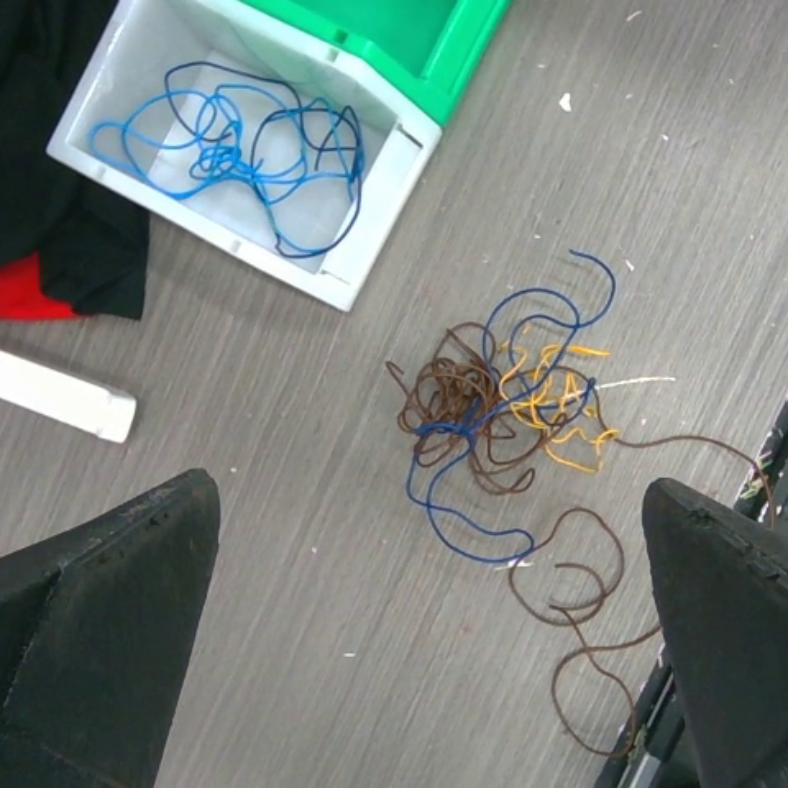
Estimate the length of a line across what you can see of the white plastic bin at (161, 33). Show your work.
Physical size ≈ 18.5 cm
Edge pixels: (95, 53), (399, 211)
Size in pixels = √((399 − 95)² + (211 − 53)²) = 343 px
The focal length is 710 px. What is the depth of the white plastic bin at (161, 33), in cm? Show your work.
Distance from the camera = focal length × physical size ÷ size in pixels = 710 × 18.5 ÷ 343 = 38.3 cm
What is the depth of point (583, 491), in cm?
42.7
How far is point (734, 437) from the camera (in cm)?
41.6
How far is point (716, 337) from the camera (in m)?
0.417
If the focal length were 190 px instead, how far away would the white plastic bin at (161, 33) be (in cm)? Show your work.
Distance from the camera = focal length × physical size ÷ size in pixels = 190 × 18.5 ÷ 343 = 10.2 cm
